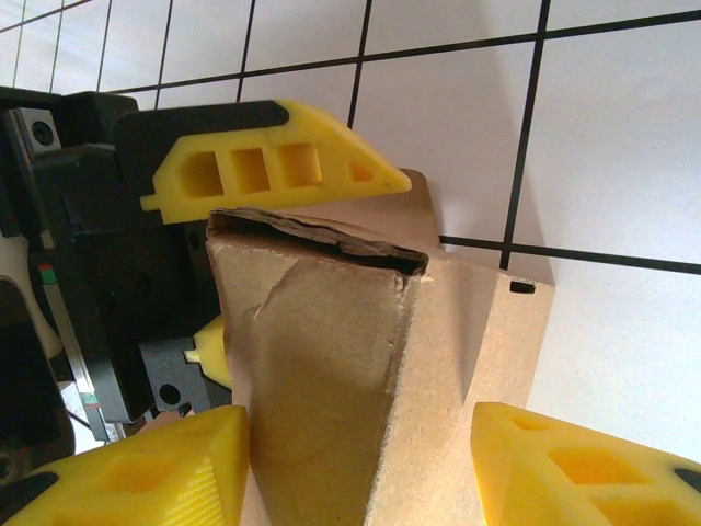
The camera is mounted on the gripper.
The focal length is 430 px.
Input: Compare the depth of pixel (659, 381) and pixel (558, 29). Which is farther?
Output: The more distant is pixel (558, 29).
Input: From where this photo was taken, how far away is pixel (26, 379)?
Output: Somewhere near 8.4 cm.
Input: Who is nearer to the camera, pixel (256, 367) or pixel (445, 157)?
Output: Pixel (256, 367) is closer to the camera.
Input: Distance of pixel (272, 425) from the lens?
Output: 7.6 cm from the camera.
